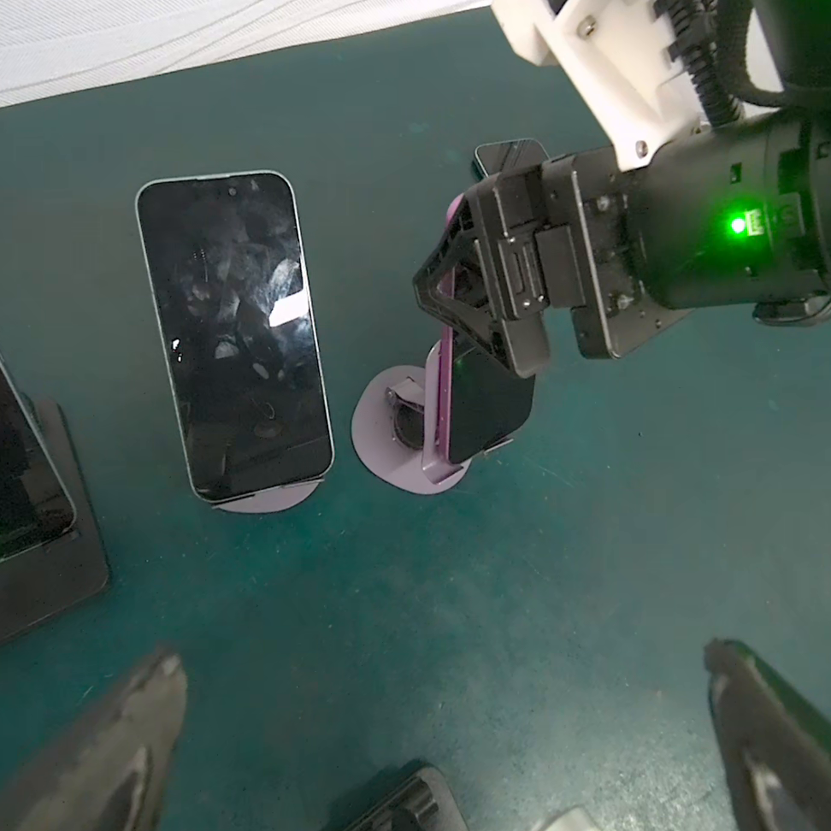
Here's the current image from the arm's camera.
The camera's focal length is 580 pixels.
The gap from the gripper tips to the black stand located at <30, 588> is around 0.29 metres.
